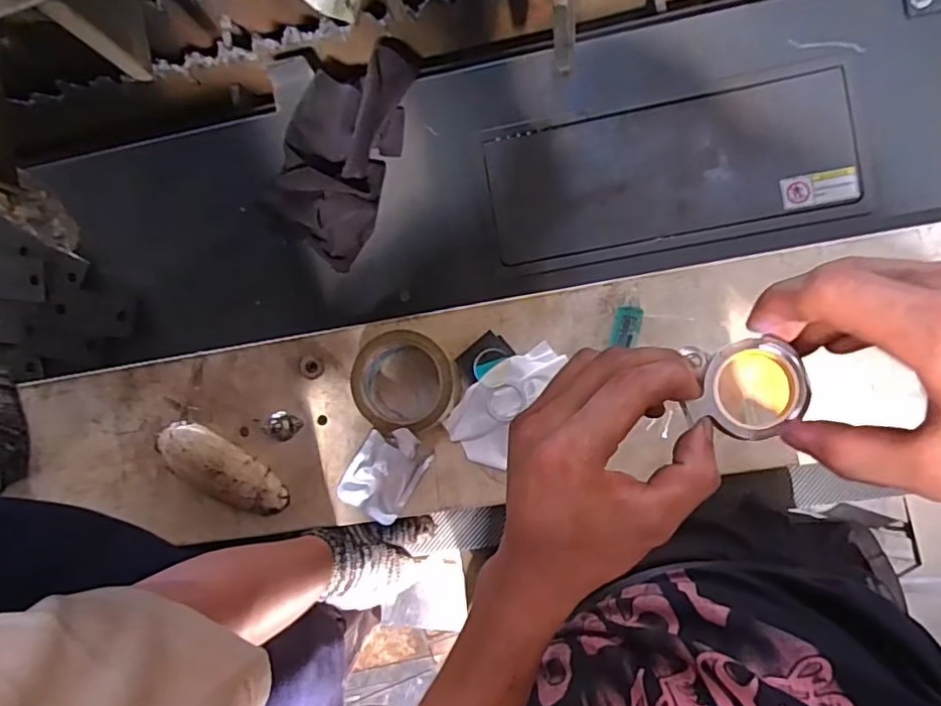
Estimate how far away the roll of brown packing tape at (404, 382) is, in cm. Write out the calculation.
Endpoints: (350, 381), (457, 381)
Real span ≈ 10.8 cm
Apparent span = 457 - 350 = 107 px
Focal length ≈ 590 px
Depth = focal length × real span / apparent span = 590 × 10.8 / 107 = 59.6 cm
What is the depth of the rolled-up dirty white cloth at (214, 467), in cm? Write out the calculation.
Endpoints: (160, 432), (283, 510)
Real span ≈ 15.5 cm
Apparent span = √((283 - 160)² + (510 - 432)²) = 146 px
Depth = focal length × real span / apparent span = 590 × 15.5 / 146 = 62.6 cm
